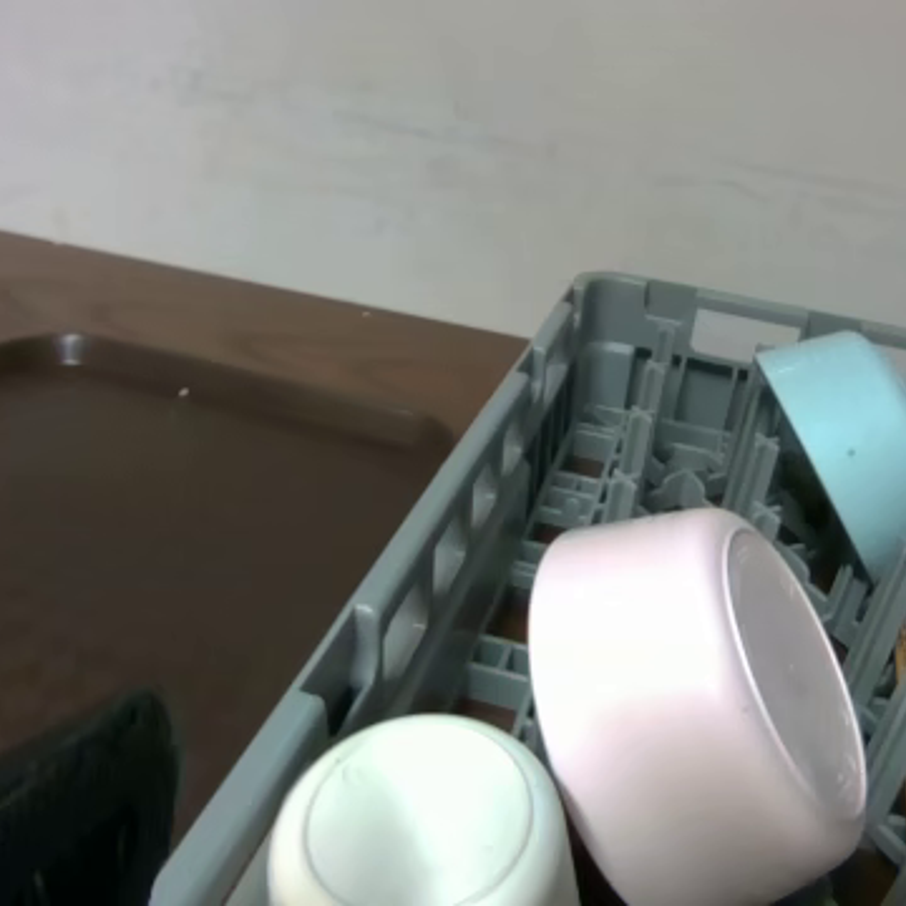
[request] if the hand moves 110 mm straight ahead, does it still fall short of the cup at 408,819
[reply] no
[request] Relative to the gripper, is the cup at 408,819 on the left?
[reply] yes
